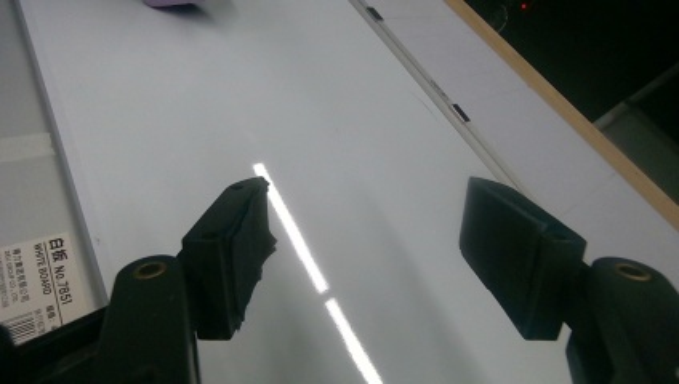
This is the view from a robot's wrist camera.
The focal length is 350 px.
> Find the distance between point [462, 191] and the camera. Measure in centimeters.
22.9 cm from the camera.
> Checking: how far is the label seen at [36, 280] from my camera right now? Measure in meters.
Somewhere near 0.114 m.
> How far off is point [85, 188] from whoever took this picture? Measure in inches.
Around 5.6 in.
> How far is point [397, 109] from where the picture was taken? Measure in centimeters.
It's roughly 25.3 cm from the lens.
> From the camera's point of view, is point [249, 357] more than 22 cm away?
No
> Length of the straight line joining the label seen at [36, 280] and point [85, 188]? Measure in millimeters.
~42 mm
